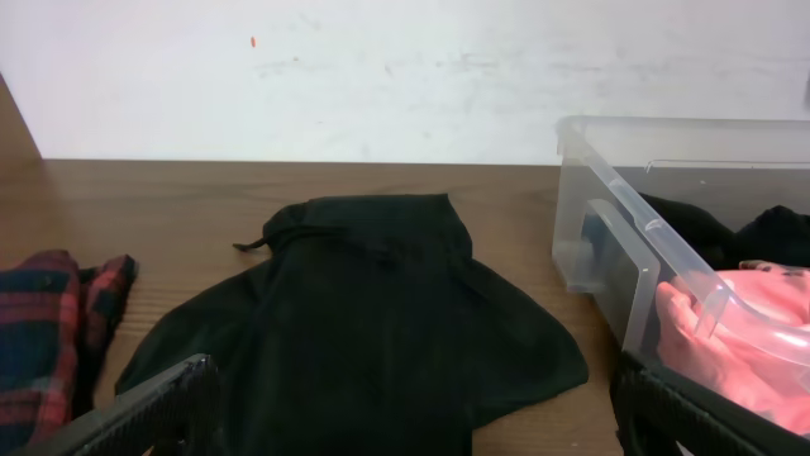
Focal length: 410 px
does the gripper need to shift left to line up with the container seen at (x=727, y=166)
no
Is the pink garment seen at (x=718, y=360) further left than the gripper is?
no
Which is closer to the gripper's fingertips, the plaid garment seen at (x=63, y=299) or the black garment seen at (x=377, y=343)?
the black garment
Please tell me the depth of the pink garment seen at (x=718, y=360) as seen from the camera.
19.6 centimetres
Along the tool's pointing axis, how far past the tip is the container?
29.3 centimetres
